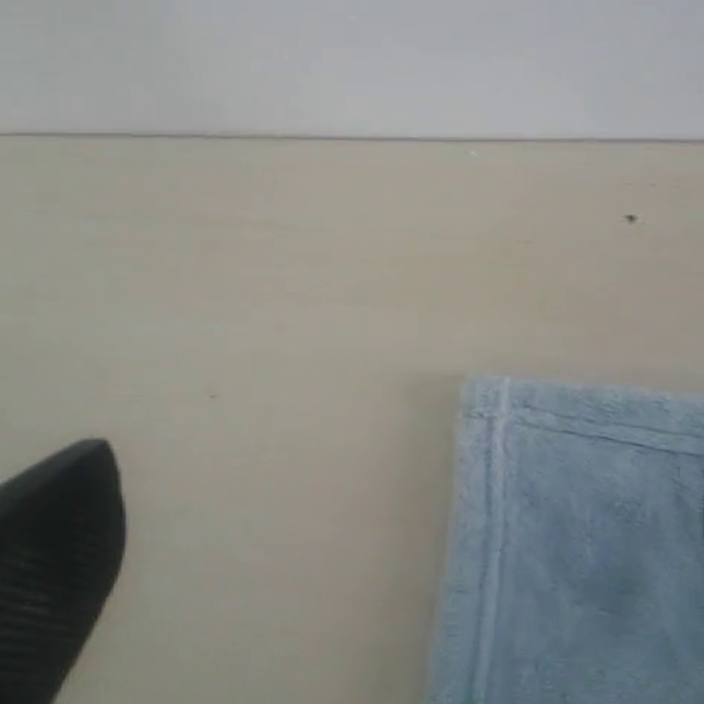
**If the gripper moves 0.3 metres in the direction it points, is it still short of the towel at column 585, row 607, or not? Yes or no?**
no

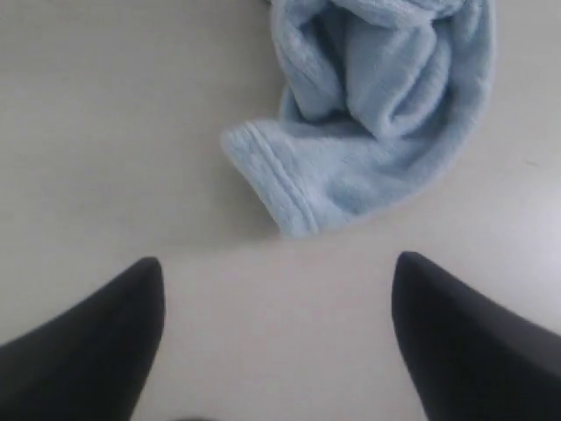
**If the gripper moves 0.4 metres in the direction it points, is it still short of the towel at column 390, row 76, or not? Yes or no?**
no

